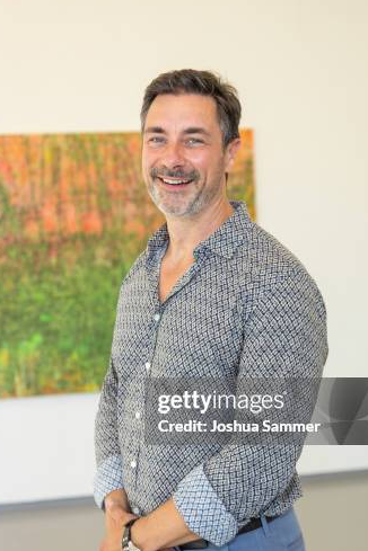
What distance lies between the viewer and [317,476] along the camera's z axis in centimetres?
438

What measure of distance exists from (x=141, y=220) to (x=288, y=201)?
869 mm

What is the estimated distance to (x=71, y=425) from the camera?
4123mm

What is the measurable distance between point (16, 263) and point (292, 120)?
177 cm

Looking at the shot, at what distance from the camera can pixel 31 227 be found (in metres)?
4.06

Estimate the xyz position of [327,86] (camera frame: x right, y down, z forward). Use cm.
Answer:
(84, -110, 430)

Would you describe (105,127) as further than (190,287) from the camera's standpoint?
Yes

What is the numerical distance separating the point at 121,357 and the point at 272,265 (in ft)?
1.42

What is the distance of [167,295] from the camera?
1.52m

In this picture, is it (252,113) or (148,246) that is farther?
(252,113)

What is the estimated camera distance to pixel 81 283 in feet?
13.4

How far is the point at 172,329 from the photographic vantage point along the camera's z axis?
147 cm

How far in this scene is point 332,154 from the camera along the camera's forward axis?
432 cm

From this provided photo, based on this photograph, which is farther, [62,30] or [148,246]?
[62,30]

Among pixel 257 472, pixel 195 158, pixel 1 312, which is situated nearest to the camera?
pixel 257 472

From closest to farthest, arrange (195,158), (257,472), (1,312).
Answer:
(257,472) → (195,158) → (1,312)

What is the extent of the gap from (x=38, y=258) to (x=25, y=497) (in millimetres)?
1330

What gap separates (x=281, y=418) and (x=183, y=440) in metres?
0.22

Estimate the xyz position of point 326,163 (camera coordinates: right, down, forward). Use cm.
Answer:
(84, -65, 431)

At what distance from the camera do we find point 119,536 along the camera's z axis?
1467 mm

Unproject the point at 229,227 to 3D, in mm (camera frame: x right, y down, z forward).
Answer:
(94, -99, 1512)

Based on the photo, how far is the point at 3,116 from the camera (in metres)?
4.02

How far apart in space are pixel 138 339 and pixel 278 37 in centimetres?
313
